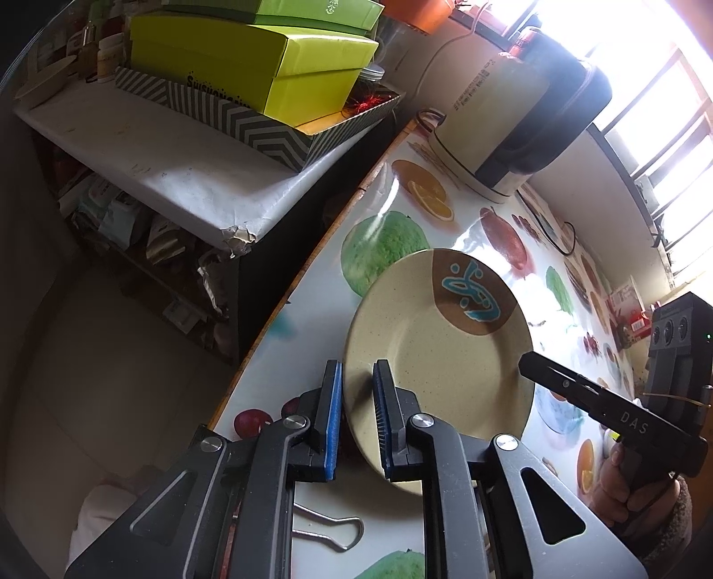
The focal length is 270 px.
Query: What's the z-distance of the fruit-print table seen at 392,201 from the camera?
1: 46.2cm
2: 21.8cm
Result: 2
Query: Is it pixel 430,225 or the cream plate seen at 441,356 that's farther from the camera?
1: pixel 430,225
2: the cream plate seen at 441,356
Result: 1
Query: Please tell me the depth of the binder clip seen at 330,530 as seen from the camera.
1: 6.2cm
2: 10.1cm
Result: 2
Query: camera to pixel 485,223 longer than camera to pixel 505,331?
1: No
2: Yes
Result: 2
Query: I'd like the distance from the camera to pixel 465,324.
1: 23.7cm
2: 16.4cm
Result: 2
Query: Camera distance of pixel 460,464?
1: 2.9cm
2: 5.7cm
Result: 2
